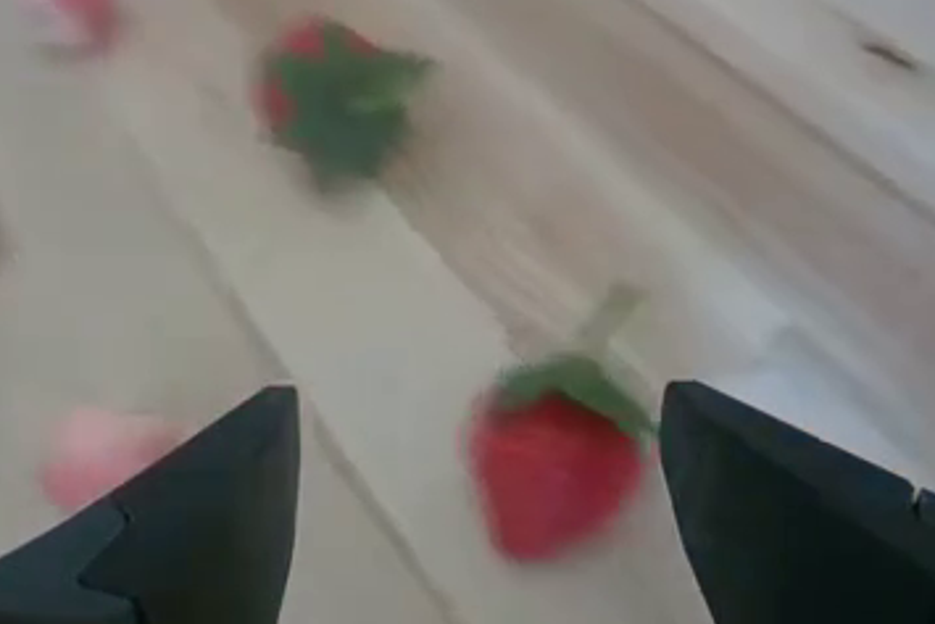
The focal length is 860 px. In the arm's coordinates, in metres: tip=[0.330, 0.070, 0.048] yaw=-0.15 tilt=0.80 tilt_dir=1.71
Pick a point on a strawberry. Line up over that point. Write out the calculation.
Strawberry: pixel (557, 459)
Spot straight below the gripper: (536, 474)
Error right in the picture ≈ 0.004 m
Error up in the picture ≈ 0.003 m
Picture right, in the arm's axes = (cos(yaw), sin(yaw)) = (cos(-0.15), sin(-0.15)) = (0.989, -0.149)
Picture up, in the arm's axes = (-sin(yaw), cos(yaw)) = (0.149, 0.989)
Move = error right × picture right + error up × picture up = 0.004 × (0.989, -0.149) + 0.003 × (0.149, 0.989) = (0.004, 0.002) m
New position = tip + move = (0.330, 0.070) + (0.004, 0.002) = (0.334, 0.072) m
Length of the move = √(0.004² + 0.002²) = 0.004 m
Lined up before the move (within 0.02 m)? 0.004 < 0.02, so yes
